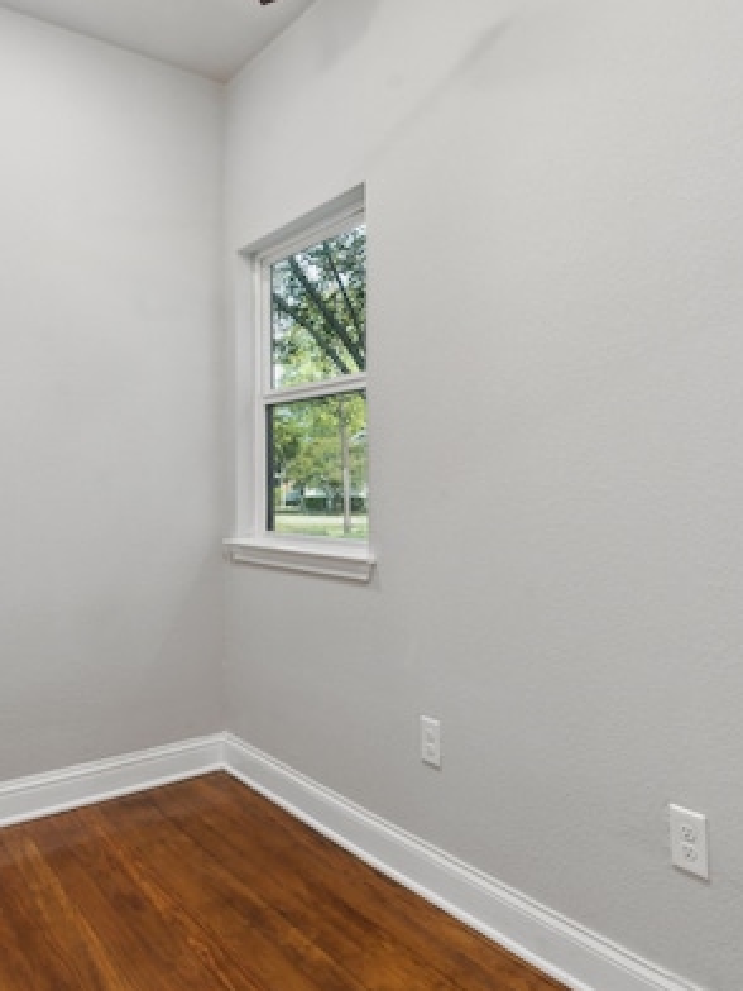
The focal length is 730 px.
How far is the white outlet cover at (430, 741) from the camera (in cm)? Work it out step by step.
Edge pixels: (430, 716), (430, 767)
Real span ~ 13.6 cm
Span in pixels = 767 - 716 = 51 px
Distance = focal length * real span / span in pixels = 730 * 13.6 / 51 = 194.7 cm
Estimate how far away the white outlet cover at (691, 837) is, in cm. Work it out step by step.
Edge pixels: (685, 807), (689, 874)
Real span ~ 12.8 cm
Span in pixels = sqrt((689 - 685)**2 + (874 - 807)**2) = 67 px
Distance = focal length * real span / span in pixels = 730 * 12.8 / 67 = 139.5 cm
